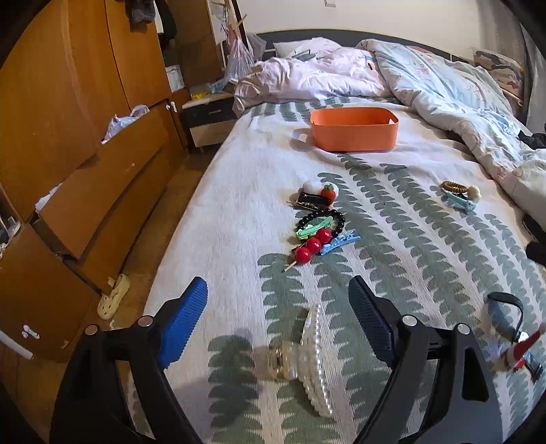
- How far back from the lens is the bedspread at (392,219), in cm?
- 27.0 centimetres
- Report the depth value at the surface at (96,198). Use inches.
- 21.7 inches
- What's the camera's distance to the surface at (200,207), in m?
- 0.363 metres
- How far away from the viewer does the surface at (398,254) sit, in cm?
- 22.5 centimetres
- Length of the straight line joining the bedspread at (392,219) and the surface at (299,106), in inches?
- 24.9 inches
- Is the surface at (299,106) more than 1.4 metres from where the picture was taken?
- no
